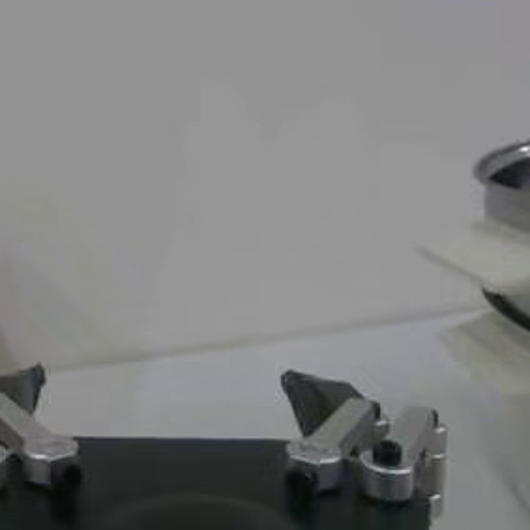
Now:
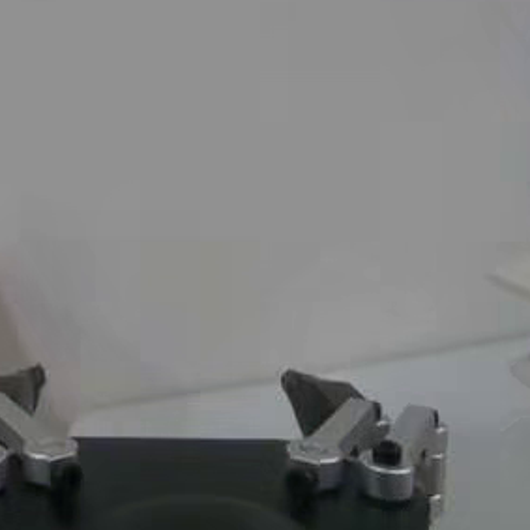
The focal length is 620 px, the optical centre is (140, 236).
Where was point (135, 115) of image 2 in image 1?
[105, 81]
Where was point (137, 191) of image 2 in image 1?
[104, 158]
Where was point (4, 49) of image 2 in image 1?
out of view
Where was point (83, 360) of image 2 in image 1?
[46, 322]
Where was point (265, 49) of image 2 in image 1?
[235, 21]
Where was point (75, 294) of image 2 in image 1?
[40, 257]
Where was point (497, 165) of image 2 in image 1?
[453, 146]
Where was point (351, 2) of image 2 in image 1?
out of view
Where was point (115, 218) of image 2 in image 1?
[81, 183]
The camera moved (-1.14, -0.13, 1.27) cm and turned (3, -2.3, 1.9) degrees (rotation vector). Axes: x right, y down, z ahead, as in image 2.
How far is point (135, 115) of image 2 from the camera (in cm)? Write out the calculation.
Same point in image 1: (105, 81)
Lens distortion: small
Without the rotation = (105, 81) rotated by (-3, 2.3, -1.9) degrees = (126, 116)
Shift in x = 126 - 135 = -9 px, too small to triangulate
Depth by eye ≈ 69.1 cm
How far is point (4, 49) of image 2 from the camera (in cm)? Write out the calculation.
Same point in image 1: out of view, so can't triangulate
Depth by eye ≈ 70.4 cm
